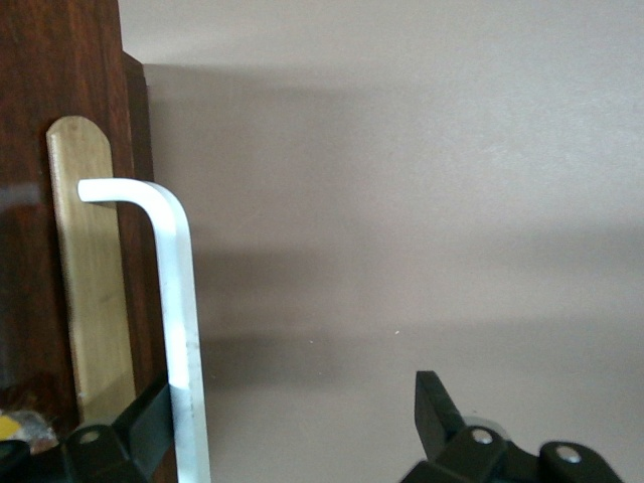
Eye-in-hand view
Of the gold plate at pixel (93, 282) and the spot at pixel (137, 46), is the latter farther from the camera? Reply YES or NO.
YES
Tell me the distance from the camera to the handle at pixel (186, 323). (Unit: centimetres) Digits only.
13.0
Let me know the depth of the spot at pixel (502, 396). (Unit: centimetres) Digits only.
27.5
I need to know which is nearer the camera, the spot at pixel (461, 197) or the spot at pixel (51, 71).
spot at pixel (51, 71)
